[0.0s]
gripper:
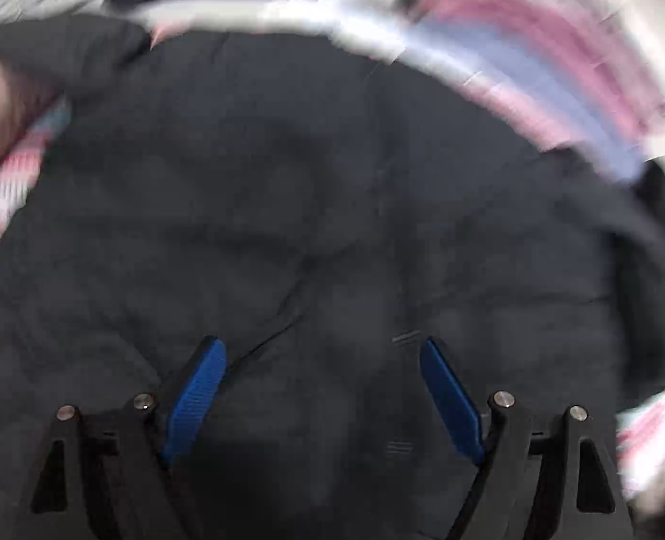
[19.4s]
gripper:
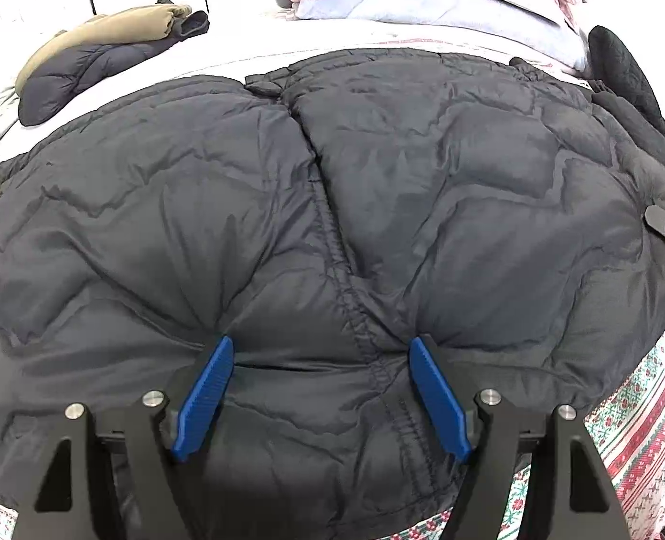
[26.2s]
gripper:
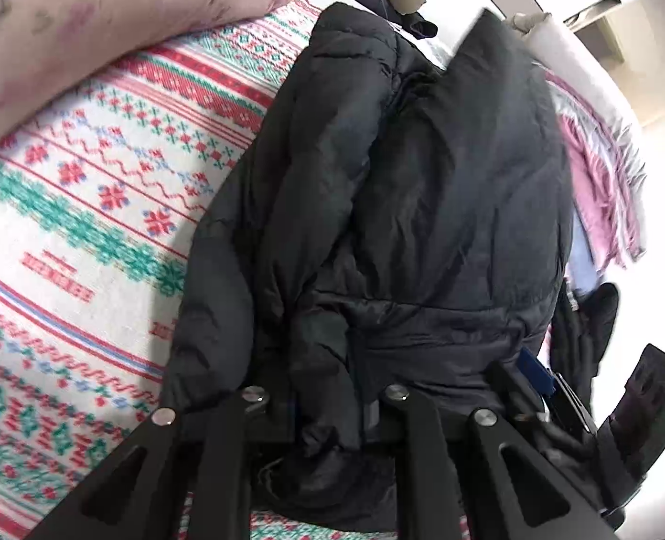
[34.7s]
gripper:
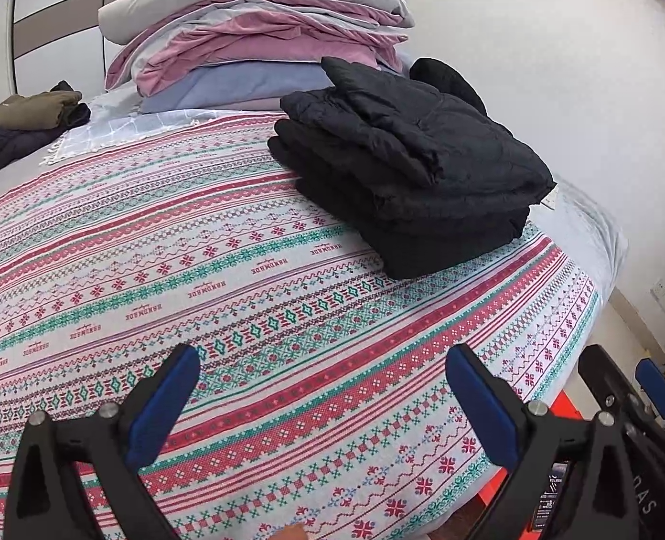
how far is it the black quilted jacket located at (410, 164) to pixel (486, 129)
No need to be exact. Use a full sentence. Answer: The distance from the black quilted jacket located at (410, 164) to pixel (486, 129) is 5 inches.
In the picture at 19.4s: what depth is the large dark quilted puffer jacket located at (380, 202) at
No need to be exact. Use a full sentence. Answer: The large dark quilted puffer jacket located at (380, 202) sits 5 inches from the camera.
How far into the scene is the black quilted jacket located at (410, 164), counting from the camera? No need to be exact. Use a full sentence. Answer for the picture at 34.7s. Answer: Relative to the camera, the black quilted jacket located at (410, 164) sits at a depth of 9 inches.
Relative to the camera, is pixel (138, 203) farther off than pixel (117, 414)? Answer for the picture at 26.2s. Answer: Yes
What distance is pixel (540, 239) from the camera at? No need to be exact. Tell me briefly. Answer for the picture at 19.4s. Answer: The camera sees pixel (540, 239) at a depth of 5 inches.
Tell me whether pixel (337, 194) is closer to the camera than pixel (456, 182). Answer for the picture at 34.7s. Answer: No
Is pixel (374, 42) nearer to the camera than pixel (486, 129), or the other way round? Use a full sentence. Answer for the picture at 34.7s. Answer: Out of pixel (486, 129) and pixel (374, 42), closest to the camera is pixel (486, 129).
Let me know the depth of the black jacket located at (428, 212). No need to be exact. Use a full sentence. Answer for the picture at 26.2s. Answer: As far as I can tell, the black jacket located at (428, 212) is 4 inches from the camera.
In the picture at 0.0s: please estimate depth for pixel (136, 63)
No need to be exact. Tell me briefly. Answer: From the lens, pixel (136, 63) is about 7 inches away.
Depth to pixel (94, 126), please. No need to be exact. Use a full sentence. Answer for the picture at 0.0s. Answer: Relative to the camera, pixel (94, 126) sits at a depth of 6 inches.
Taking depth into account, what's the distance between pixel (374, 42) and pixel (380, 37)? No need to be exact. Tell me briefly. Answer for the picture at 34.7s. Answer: The distance of pixel (374, 42) from pixel (380, 37) is about 1 inch.
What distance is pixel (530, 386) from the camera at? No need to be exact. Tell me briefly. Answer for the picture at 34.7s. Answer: The camera is separated from pixel (530, 386) by 10 inches.
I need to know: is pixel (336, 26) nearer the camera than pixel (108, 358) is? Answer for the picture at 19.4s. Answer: No
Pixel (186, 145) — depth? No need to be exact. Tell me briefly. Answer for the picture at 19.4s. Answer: The picture puts pixel (186, 145) at a depth of 5 inches.
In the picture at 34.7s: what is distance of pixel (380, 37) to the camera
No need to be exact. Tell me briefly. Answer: Pixel (380, 37) lies at roughly 23 inches from the camera.
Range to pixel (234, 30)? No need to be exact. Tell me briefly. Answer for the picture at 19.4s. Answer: The scene depth at pixel (234, 30) is 17 inches.
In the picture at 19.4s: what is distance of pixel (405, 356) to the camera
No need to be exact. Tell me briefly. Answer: Looking through the camera, pixel (405, 356) is about 5 inches away.
